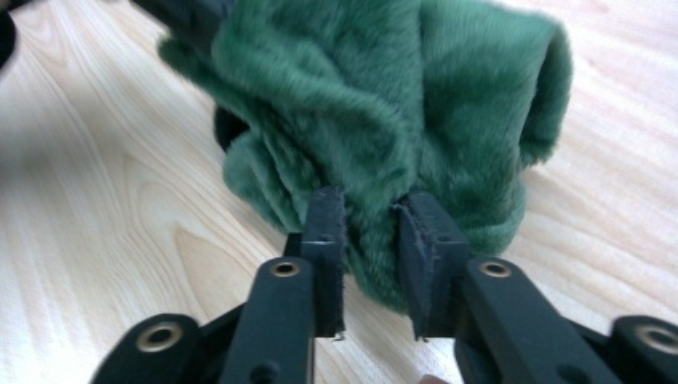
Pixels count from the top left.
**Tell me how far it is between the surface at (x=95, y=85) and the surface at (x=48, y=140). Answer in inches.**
~2.1 in

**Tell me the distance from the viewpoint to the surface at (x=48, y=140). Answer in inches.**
~9.1 in

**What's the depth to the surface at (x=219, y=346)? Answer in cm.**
~6.2 cm

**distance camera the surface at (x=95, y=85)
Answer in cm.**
~25.7 cm

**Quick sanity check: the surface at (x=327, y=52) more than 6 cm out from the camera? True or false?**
true

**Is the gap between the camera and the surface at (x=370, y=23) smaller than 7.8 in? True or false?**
true

